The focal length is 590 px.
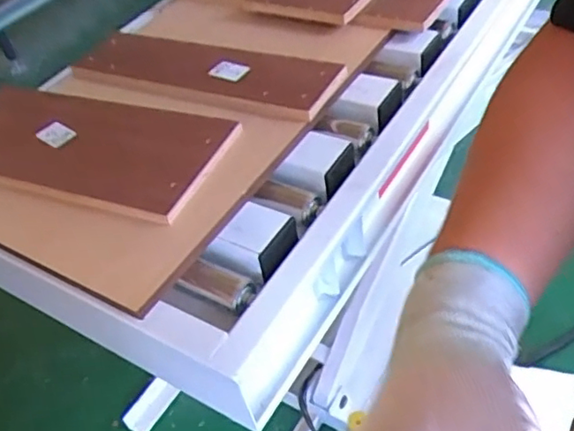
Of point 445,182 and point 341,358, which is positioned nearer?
point 341,358

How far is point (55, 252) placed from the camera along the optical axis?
2.493 ft

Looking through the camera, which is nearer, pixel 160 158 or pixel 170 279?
pixel 170 279

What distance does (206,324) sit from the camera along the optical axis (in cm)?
68.7

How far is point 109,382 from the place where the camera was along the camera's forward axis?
5.460ft

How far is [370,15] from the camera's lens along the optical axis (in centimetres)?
106.9

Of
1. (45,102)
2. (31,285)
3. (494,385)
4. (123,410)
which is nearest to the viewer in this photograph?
(494,385)

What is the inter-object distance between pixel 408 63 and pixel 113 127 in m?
0.53

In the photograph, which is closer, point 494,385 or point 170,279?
point 494,385

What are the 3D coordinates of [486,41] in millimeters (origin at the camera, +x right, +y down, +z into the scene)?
(363, -316, 1070)

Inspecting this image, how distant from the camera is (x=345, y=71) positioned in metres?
0.92

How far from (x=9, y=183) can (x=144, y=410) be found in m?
0.81

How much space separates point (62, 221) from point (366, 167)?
432mm

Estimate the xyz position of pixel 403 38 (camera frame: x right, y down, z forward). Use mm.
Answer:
(199, -304, 1008)

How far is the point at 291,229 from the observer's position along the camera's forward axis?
0.74 m

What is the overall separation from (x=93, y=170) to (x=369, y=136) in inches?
17.41

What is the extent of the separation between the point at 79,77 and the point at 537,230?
104.3 cm

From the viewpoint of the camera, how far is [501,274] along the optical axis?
0.28m

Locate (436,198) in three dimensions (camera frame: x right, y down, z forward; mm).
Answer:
(417, -48, 1636)

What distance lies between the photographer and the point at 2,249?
841 mm

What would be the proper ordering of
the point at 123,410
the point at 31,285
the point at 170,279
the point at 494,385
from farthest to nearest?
1. the point at 123,410
2. the point at 31,285
3. the point at 170,279
4. the point at 494,385

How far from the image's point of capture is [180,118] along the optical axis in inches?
36.44

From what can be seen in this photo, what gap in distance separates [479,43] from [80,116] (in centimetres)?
69.7
